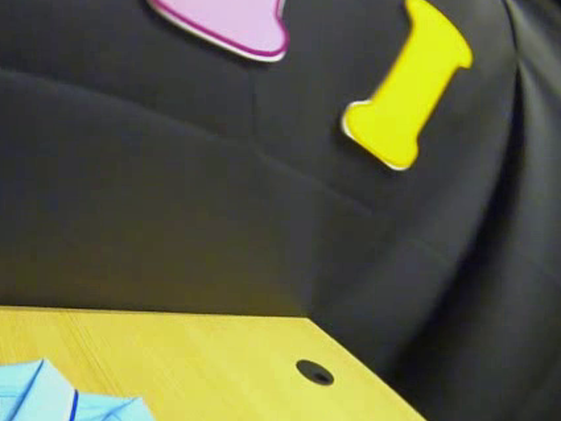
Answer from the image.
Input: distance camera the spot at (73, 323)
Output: about 343 millimetres
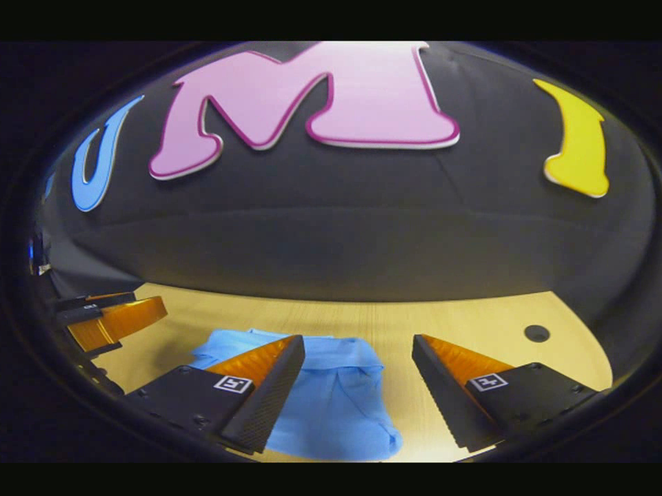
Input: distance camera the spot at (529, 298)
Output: about 336 millimetres
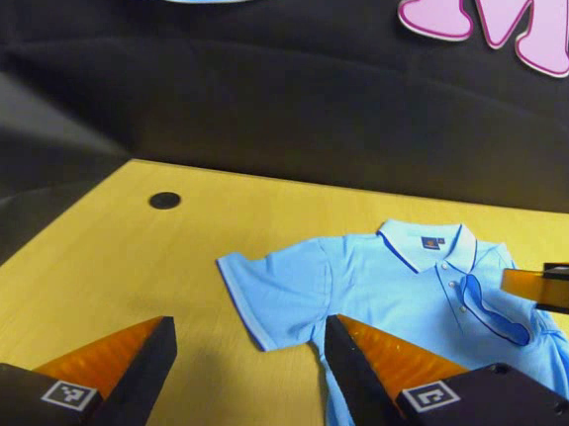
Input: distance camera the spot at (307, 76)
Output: about 400 millimetres
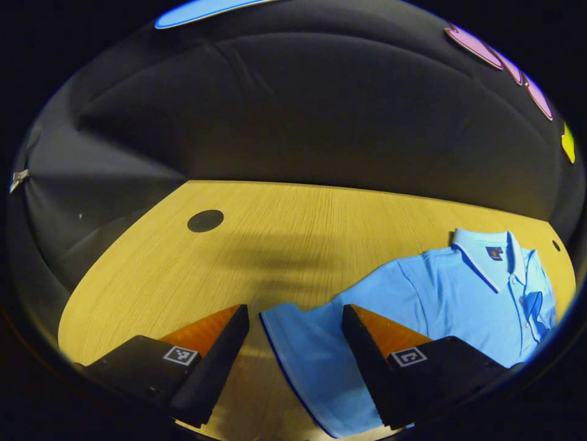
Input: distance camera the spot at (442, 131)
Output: about 175 millimetres
